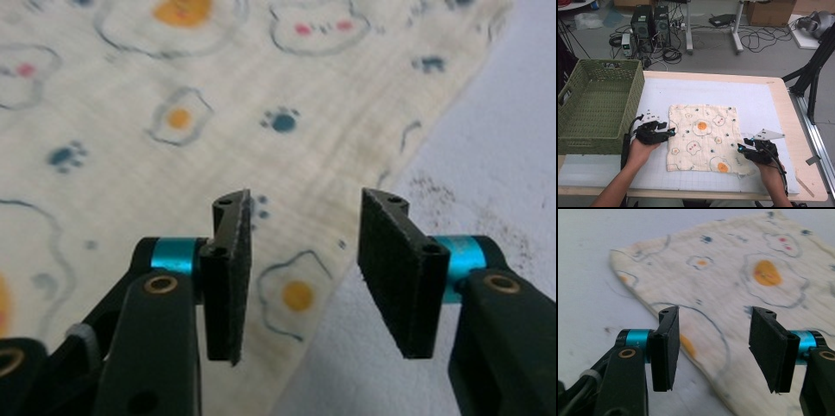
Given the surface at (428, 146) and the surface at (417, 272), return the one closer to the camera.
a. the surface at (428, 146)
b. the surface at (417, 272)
b. the surface at (417, 272)
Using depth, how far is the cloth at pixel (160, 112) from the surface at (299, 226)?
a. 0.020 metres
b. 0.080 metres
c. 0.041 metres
b. 0.080 metres
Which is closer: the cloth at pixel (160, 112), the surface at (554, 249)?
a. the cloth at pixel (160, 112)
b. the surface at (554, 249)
b. the surface at (554, 249)
